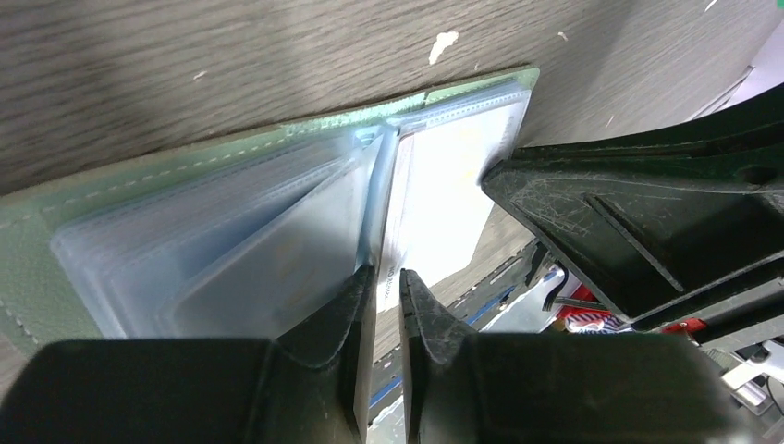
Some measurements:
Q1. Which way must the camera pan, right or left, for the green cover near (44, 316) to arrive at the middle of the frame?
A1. left

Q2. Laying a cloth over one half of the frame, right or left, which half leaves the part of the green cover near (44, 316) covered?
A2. left

